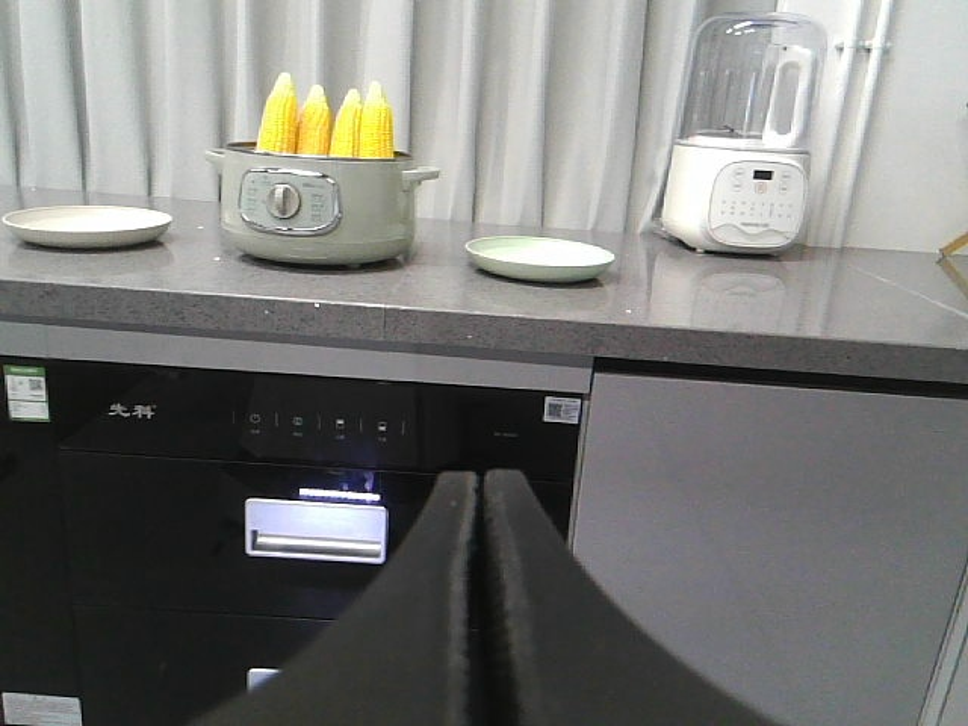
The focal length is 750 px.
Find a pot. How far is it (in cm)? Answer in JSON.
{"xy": [294, 207], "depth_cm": 91.7}
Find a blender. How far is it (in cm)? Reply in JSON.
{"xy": [741, 150], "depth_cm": 115.8}
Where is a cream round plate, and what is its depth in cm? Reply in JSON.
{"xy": [522, 257], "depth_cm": 106.1}
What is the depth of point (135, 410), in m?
0.840
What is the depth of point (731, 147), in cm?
116.5
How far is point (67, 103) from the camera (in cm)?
137.1
